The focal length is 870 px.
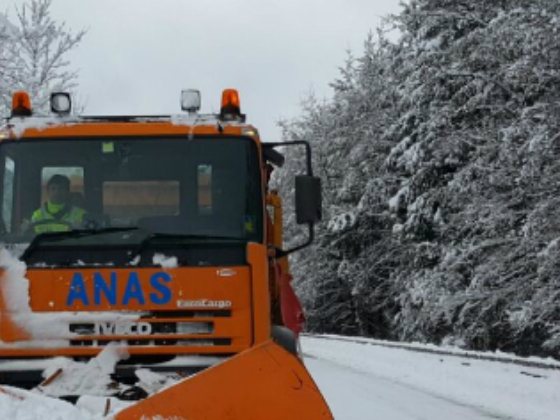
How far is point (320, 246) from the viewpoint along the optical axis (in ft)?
133

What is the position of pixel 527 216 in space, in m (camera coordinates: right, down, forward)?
(5.52, 0.17, 19.88)

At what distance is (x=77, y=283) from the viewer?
511 cm

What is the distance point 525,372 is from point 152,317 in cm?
833

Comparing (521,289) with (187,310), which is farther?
(521,289)

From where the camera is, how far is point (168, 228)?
5.40 meters

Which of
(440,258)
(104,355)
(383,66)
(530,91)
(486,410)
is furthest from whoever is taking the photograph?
(383,66)

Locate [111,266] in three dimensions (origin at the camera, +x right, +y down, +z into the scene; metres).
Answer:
(-1.02, 0.34, 5.17)

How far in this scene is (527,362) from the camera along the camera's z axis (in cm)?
1375

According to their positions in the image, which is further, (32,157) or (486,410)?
(486,410)

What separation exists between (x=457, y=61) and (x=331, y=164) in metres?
16.6

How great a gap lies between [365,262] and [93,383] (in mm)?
32062

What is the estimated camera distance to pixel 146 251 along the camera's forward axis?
5237mm

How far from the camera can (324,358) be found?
21.9 meters

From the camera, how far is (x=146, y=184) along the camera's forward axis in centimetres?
561

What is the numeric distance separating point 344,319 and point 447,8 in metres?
17.7

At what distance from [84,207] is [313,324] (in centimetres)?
3837

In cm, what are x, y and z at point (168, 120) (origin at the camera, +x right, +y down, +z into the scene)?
(-77, -61, 593)

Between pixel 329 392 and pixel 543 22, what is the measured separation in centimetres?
954

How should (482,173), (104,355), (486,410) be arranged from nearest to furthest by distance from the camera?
1. (104,355)
2. (486,410)
3. (482,173)

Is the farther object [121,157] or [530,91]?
[530,91]

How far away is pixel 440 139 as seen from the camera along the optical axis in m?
26.6

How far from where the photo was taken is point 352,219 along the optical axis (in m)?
36.1
